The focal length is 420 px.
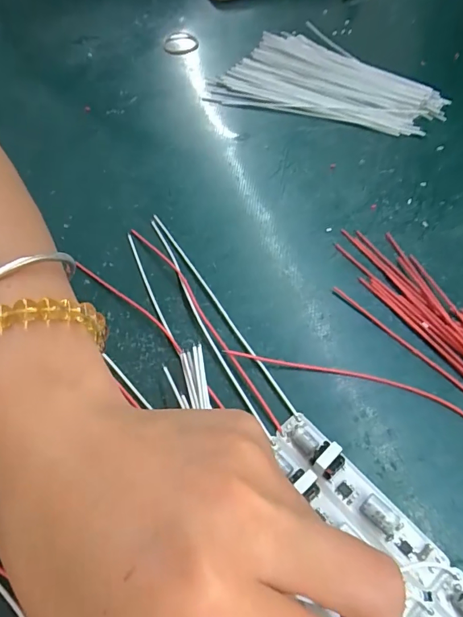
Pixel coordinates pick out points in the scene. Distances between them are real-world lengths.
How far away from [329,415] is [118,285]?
12.5 centimetres

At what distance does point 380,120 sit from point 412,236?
0.302 feet

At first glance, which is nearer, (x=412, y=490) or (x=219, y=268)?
(x=412, y=490)

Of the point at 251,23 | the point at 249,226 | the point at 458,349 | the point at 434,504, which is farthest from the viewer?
the point at 251,23

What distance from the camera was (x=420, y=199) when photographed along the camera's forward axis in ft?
0.795

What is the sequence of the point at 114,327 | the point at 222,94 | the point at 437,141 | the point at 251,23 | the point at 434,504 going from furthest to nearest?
the point at 251,23 → the point at 222,94 → the point at 437,141 → the point at 114,327 → the point at 434,504

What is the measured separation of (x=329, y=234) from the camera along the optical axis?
23.4 centimetres

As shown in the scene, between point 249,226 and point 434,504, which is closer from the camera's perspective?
point 434,504

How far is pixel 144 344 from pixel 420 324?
0.132m

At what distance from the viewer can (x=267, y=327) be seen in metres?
0.207

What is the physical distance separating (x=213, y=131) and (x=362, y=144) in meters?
0.097

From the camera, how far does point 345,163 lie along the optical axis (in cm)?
26.0

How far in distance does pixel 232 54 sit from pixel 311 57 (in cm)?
6.0

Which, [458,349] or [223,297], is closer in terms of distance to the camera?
[458,349]

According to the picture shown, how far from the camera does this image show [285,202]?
25.0 centimetres

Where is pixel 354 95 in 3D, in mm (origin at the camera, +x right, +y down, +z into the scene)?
(82, -142, 283)

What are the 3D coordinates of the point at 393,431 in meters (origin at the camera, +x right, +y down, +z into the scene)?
(0.068, 0.051, 0.177)

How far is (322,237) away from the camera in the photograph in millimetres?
234

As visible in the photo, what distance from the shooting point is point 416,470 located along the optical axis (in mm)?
169

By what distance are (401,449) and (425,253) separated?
10.6 cm

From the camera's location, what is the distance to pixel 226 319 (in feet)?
0.687

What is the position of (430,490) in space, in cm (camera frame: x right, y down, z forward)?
(7.7, 7.1, 16.4)

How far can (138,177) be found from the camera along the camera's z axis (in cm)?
27.1
